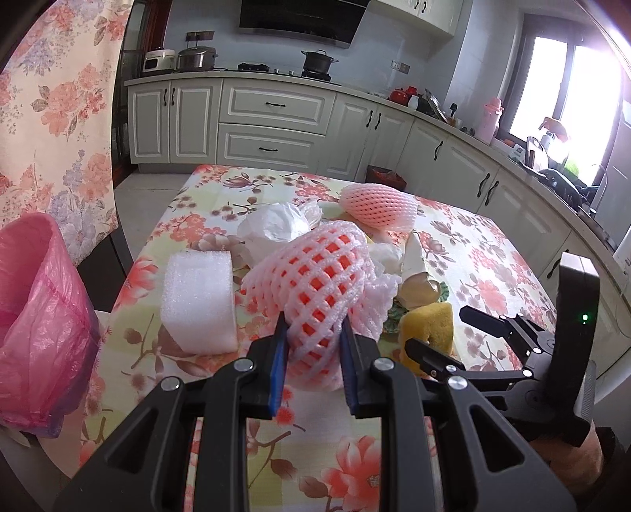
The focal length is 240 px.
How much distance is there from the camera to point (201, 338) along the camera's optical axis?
15.8 centimetres

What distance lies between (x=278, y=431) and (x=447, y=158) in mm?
1434

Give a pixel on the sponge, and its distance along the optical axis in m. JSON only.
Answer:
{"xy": [428, 325], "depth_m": 0.192}

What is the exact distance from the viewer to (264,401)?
0.212 feet

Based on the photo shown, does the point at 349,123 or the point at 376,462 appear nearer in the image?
the point at 376,462

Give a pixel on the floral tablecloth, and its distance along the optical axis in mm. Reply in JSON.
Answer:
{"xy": [493, 276], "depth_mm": 381}

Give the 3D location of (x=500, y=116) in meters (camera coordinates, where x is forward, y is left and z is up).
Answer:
(1.145, -1.315, 1.000)

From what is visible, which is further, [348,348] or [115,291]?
[115,291]

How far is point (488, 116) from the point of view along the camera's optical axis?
1.196 metres

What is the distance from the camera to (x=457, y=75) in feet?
4.103

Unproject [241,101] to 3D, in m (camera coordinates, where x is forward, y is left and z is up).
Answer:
(1.313, 0.481, 1.010)

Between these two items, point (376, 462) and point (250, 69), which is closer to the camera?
point (376, 462)

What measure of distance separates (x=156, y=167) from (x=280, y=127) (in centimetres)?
102.5

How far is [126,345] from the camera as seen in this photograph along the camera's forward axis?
16.5 cm

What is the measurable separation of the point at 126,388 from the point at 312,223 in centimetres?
27.4

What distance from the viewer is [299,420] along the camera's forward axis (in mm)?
164

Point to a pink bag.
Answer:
(38, 316)

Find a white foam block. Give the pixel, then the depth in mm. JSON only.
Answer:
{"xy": [198, 300], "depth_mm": 154}

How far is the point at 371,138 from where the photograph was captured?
5.135 ft

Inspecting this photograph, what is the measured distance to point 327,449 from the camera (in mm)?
149

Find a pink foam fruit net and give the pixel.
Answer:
(315, 276)

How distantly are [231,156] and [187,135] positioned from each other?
377 mm
